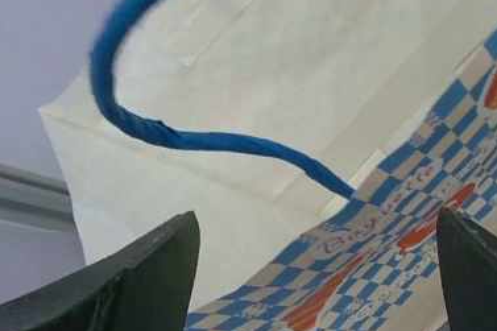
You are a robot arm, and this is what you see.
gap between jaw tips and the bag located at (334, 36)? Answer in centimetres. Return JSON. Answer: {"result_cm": 22.5}
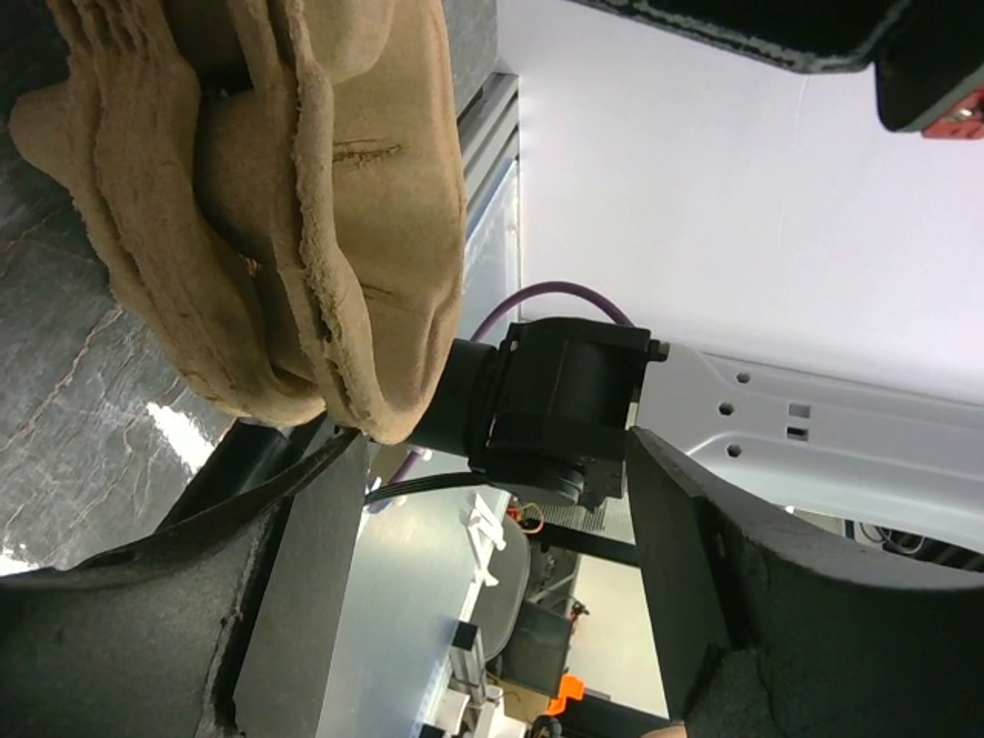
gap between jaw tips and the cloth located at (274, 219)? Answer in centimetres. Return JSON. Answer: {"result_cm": 7.5}
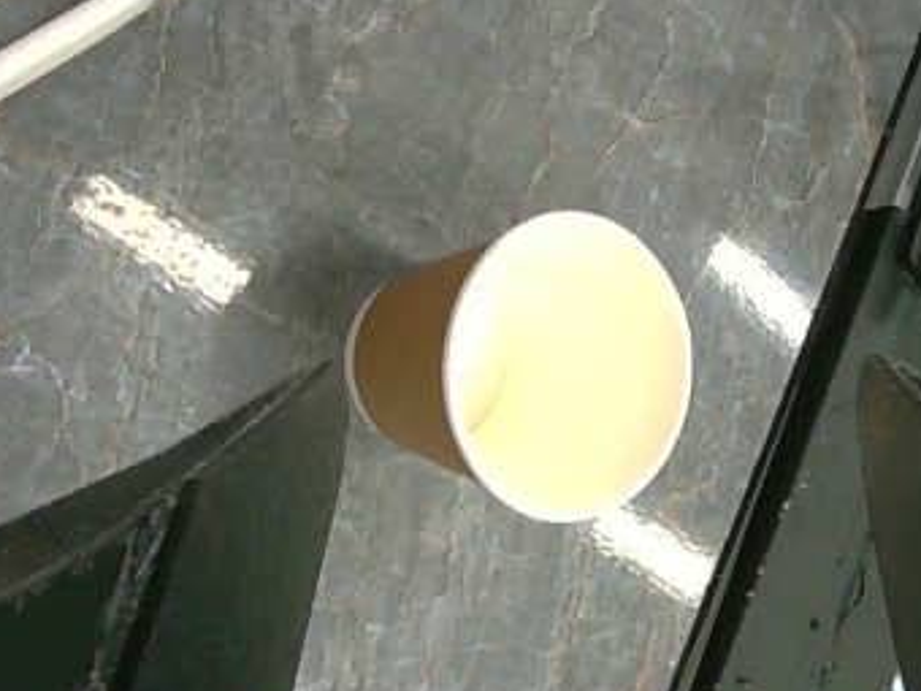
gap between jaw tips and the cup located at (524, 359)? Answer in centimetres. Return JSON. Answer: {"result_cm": 23.7}
